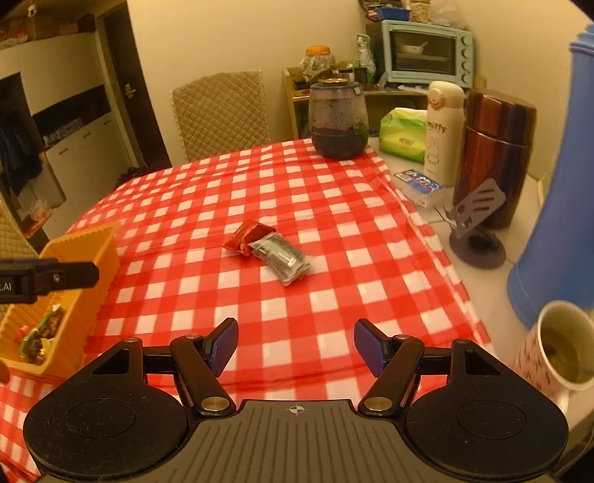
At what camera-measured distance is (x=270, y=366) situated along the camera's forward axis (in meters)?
0.250

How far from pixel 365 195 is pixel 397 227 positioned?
95 millimetres

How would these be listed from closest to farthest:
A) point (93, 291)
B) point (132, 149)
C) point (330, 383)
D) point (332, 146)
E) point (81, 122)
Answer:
1. point (330, 383)
2. point (93, 291)
3. point (332, 146)
4. point (81, 122)
5. point (132, 149)

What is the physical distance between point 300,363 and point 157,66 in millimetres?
1561

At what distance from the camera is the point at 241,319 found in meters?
0.297

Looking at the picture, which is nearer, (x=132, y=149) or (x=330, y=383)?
(x=330, y=383)

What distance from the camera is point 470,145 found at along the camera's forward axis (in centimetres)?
31.7

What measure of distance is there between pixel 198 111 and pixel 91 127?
197.4cm

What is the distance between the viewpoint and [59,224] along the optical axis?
1.676m

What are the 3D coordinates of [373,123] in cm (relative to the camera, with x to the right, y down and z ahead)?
(41.9, -71.9, 133.6)

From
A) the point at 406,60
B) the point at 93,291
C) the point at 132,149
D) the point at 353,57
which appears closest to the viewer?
the point at 93,291

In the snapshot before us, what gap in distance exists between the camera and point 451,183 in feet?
1.429

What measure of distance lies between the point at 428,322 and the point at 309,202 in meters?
0.270

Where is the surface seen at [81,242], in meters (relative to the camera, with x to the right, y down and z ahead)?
(-0.378, -0.024, 0.381)

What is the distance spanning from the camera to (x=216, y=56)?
1084 mm

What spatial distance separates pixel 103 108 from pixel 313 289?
3.344 metres

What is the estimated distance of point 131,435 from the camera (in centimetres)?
4.1

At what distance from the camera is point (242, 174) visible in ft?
1.816

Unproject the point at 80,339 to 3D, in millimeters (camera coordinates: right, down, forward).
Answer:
(-278, 107, 265)

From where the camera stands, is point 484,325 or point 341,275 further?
point 341,275

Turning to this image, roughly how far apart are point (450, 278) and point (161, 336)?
347 mm

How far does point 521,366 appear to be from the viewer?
0.555 ft

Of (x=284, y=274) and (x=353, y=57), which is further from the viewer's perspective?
(x=353, y=57)
